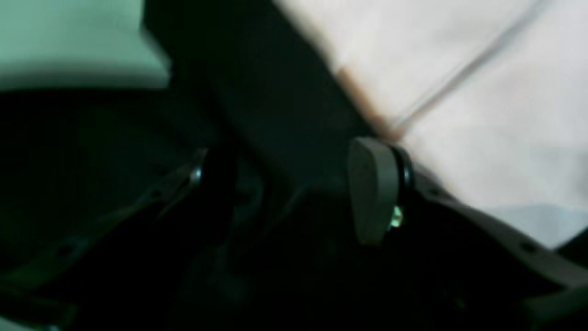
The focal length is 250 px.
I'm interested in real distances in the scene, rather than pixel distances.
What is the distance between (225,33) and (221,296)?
0.26 m

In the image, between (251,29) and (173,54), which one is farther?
(173,54)

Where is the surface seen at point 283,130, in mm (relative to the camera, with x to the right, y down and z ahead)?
(-12, -30, 195)

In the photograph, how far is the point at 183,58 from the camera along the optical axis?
0.27 metres

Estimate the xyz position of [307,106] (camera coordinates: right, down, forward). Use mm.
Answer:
(6, -44, 178)

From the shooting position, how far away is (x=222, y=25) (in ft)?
0.73

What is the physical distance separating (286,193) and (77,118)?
0.25m

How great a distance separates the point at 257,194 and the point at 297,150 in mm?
62

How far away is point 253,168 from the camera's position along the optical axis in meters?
0.22

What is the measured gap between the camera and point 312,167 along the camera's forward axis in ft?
0.61

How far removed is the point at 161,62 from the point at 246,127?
16.9 centimetres

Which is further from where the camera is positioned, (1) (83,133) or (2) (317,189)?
(1) (83,133)

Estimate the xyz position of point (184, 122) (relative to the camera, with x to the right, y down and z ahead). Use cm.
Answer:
(-12.1, -4.9, 26.4)

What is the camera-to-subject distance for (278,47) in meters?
0.18

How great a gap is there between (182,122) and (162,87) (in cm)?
6.3

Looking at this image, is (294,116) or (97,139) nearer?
(294,116)

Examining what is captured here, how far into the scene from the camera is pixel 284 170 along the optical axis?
0.20 m

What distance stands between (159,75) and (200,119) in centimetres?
9.2

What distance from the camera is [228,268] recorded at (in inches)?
10.46

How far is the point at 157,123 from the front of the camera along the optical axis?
10.71 inches

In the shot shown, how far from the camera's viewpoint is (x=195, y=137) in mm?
256
